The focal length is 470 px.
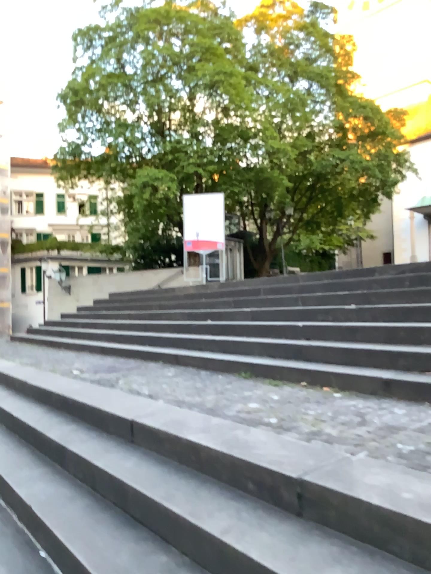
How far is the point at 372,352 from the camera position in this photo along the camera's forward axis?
3693 millimetres

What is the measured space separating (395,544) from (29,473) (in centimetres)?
198

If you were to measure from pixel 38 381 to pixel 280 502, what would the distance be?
2.90 meters

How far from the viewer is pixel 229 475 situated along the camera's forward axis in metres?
2.08

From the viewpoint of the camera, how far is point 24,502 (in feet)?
7.91

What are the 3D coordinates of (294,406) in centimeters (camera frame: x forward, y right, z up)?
(294, 49, -78)

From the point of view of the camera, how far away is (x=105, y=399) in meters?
3.25

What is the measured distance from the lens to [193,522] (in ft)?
5.94

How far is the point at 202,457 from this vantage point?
2.21 meters

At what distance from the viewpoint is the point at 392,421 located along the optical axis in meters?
2.53

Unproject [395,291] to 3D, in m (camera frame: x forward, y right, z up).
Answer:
(4.37, 1.66, -0.10)

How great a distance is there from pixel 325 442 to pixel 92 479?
124 cm

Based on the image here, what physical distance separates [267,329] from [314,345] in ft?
2.65

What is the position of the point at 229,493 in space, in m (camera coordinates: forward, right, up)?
(2.03, 0.06, -0.91)

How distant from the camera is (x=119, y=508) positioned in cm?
231

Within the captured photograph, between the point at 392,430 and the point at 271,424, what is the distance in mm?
599

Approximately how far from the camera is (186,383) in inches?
142
